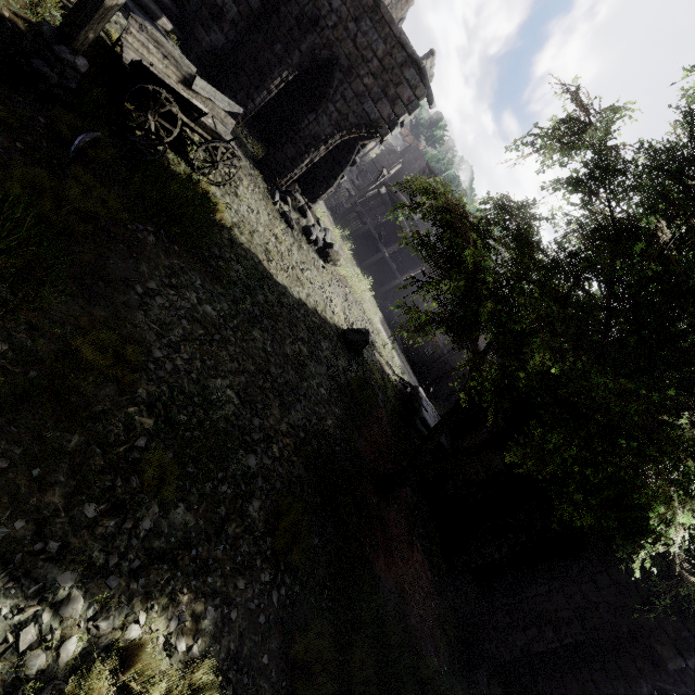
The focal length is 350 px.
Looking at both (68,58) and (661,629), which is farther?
(661,629)

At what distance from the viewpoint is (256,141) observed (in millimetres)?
14875

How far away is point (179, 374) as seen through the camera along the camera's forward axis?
5.52 meters

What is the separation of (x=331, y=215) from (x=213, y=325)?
20.3 m

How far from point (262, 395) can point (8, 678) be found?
482 cm

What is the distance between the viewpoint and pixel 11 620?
8.98ft

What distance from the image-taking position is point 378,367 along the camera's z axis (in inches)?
626

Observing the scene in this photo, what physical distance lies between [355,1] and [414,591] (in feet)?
60.5

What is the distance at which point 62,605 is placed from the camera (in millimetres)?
3031

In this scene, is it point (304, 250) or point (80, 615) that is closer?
point (80, 615)

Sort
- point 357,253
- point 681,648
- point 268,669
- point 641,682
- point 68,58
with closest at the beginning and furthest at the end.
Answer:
point 268,669
point 68,58
point 681,648
point 641,682
point 357,253

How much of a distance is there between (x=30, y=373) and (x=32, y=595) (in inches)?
83.2

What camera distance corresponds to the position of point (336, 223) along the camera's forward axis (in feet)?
79.7

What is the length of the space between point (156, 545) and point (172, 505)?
0.48 m

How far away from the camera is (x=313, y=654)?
16.0ft

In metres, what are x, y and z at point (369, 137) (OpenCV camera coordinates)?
(1.01, -9.51, 15.73)

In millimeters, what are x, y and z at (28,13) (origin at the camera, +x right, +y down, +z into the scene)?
(-5972, -6257, 6512)

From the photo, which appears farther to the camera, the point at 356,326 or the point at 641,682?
the point at 356,326

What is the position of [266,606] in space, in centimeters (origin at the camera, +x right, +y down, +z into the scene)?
(-112, 358, 480)

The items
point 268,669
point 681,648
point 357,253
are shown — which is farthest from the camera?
point 357,253

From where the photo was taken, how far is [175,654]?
11.8ft

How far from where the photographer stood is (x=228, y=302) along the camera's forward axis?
768 centimetres

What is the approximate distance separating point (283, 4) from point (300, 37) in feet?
3.91
